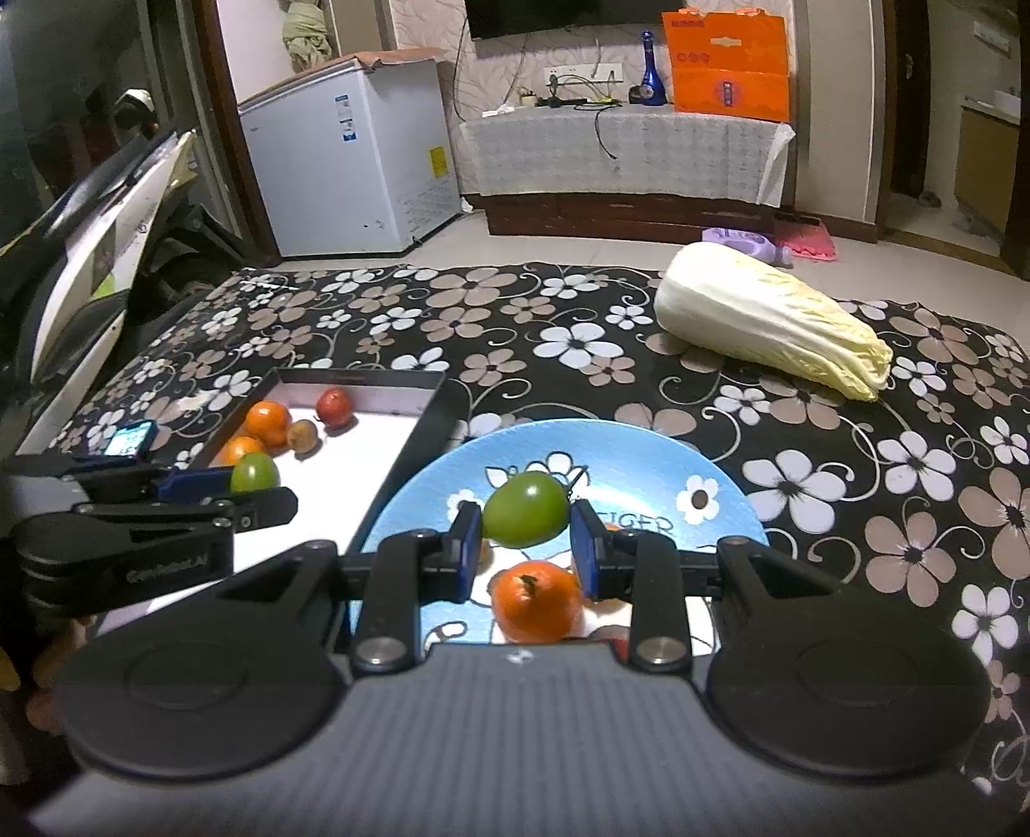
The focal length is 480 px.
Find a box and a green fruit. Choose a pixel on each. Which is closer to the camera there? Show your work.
Box: at (727, 59), depth ≈ 115.3 cm
Green fruit: at (527, 512), depth ≈ 14.0 cm
Comparison: 14.0 < 115.3
Closer: green fruit
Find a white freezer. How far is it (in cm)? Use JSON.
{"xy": [352, 161], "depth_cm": 167.6}
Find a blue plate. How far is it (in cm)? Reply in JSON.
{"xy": [642, 481], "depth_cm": 27.1}
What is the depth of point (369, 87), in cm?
147.5
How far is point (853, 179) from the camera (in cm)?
149.2
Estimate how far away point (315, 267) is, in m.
1.997
